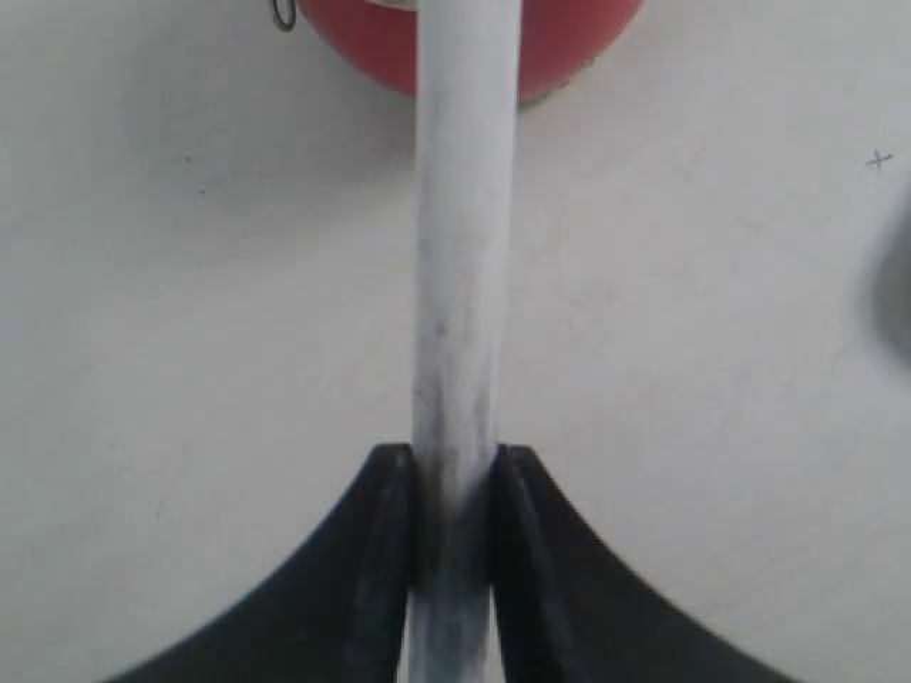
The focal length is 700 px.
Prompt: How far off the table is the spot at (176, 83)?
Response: 0.0 cm

